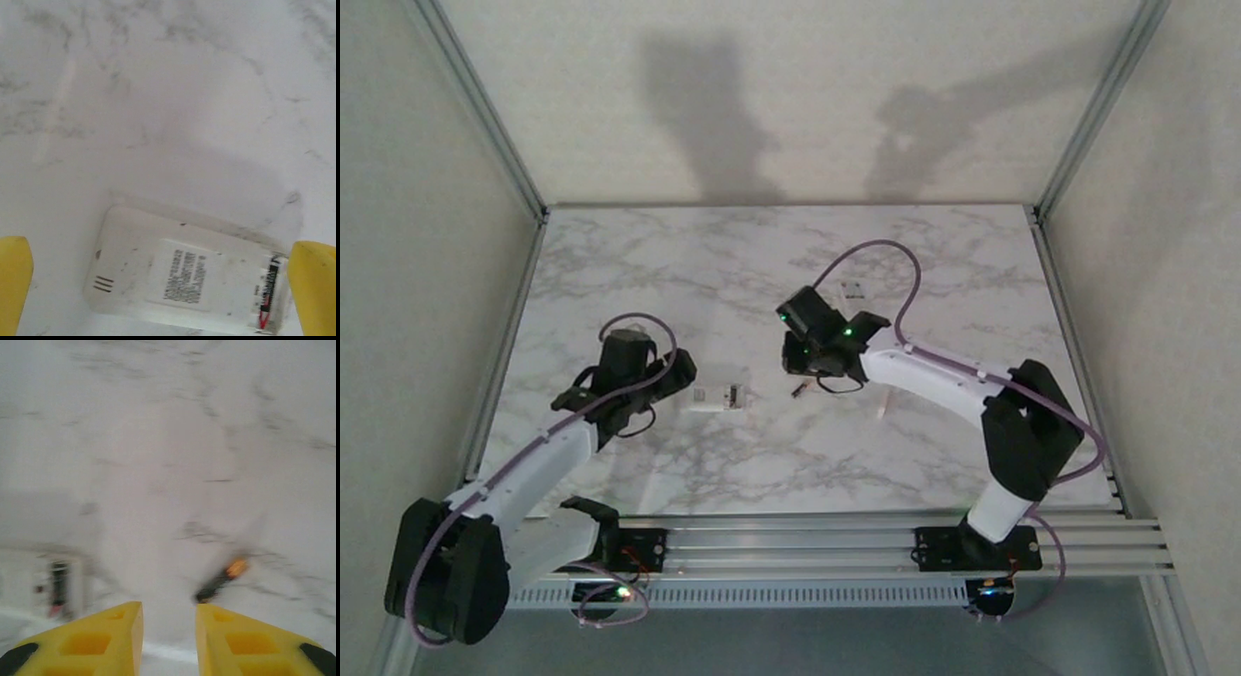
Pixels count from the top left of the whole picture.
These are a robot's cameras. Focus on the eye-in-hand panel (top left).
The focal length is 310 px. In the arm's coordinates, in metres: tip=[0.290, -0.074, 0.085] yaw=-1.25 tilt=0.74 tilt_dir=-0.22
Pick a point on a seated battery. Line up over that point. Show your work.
Seated battery: at (266, 295)
Going straight down, the gripper lands at: (103, 229)
Error right in the image ≈ 0.100 m
Error up in the image ≈ -0.043 m
Image right, in the arm's axes = (cos(yaw), sin(yaw)) = (cos(-1.25), sin(-1.25)) = (0.315, -0.949)
Image up, in the arm's axes = (-sin(yaw), cos(yaw)) = (0.949, 0.315)
Move = error right × image right + error up × image up = 0.100 × (0.315, -0.949) + (-0.043) × (0.949, 0.315) = (-0.009, -0.108) m
Target = tip + move = (0.290, -0.074) + (-0.009, -0.108) = (0.281, -0.182) m
Length of the move = √((-0.009)² + (-0.108)²) = 0.108 m
Lined up before moving (within 0.02 m)? 0.108 ≥ 0.02, so no
